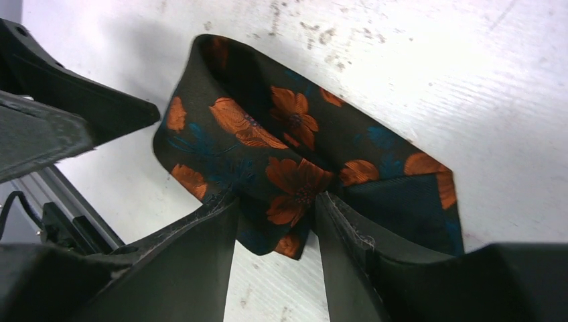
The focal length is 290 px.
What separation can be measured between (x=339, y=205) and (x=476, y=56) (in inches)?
3.72

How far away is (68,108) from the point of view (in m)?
0.204

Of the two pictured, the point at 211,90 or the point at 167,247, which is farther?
the point at 211,90

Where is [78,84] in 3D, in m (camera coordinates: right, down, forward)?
(-0.142, -0.053, 0.200)

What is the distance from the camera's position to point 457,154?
0.139 m

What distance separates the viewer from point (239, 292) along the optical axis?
0.747 ft

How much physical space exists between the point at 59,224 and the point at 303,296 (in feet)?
1.176

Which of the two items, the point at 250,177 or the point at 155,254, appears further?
the point at 250,177

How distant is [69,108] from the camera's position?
204 mm

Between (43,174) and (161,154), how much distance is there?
14.91 inches

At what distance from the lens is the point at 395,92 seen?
0.152 metres

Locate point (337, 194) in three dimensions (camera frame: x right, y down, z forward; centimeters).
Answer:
(3.1, 1.9, 16.5)

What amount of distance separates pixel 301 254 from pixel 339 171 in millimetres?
61

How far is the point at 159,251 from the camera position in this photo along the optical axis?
69 millimetres

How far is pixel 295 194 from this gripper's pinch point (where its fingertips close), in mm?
10

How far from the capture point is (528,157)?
0.125 m

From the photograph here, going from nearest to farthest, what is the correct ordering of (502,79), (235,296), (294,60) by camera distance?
1. (502,79)
2. (294,60)
3. (235,296)

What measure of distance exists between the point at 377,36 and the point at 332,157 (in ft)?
0.228

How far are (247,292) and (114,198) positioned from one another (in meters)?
0.191

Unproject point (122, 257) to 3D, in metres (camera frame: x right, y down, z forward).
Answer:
(-0.034, 0.021, 0.061)

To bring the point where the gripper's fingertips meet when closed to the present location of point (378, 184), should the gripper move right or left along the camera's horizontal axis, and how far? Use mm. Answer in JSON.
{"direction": "right", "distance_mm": 55}

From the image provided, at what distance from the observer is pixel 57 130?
11.7cm

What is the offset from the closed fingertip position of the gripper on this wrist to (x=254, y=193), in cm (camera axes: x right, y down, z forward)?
(-1.0, -0.2, -0.5)

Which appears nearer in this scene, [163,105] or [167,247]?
[167,247]

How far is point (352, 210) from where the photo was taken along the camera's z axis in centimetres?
11.1

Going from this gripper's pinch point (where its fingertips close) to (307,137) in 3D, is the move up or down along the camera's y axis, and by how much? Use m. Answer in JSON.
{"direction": "up", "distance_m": 0.032}

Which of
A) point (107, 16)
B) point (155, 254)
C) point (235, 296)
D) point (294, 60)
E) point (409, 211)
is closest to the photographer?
point (155, 254)
